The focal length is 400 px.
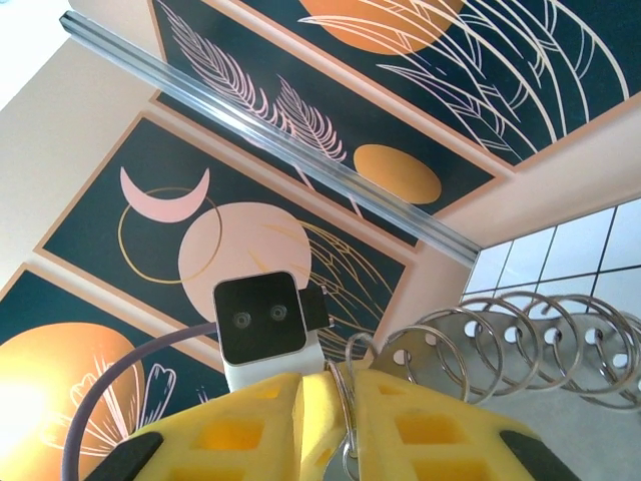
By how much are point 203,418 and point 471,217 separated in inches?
29.52

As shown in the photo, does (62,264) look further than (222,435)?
Yes

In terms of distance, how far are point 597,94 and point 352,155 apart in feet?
1.36

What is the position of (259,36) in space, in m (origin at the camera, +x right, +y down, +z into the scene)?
(-0.089, -0.308, 0.583)

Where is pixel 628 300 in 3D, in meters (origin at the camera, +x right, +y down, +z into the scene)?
(0.328, 0.059, 0.417)

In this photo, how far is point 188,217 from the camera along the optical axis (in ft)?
2.47

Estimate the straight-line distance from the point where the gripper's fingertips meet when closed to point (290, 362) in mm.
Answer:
97

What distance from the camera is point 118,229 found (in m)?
0.72

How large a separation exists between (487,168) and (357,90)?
0.23 meters

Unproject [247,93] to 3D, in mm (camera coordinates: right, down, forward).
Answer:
(-134, -280, 733)

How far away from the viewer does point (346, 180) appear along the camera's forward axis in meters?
0.81

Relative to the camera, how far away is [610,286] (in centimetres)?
44.8

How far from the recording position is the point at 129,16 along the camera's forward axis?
69.0cm

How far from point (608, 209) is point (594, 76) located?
19.7cm

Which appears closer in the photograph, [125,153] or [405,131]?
[405,131]

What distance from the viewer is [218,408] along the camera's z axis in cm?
7.2

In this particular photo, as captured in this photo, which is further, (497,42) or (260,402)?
(497,42)

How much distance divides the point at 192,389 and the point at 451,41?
65.9 centimetres

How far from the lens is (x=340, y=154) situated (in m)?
0.77

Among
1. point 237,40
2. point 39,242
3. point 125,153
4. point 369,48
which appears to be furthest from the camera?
point 125,153

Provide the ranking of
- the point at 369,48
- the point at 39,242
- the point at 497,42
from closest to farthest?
1. the point at 497,42
2. the point at 369,48
3. the point at 39,242

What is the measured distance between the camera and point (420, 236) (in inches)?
32.89

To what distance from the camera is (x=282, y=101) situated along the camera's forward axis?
2.310 feet

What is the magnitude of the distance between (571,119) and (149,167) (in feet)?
2.26

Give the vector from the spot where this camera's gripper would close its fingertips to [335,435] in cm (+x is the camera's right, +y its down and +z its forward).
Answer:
(0.2, 1.3, 0.4)

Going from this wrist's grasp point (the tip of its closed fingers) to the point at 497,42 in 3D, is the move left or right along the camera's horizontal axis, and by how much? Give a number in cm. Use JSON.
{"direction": "right", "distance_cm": 18.6}

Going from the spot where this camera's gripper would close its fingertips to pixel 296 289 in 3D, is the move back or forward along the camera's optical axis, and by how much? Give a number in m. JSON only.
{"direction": "forward", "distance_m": 0.106}
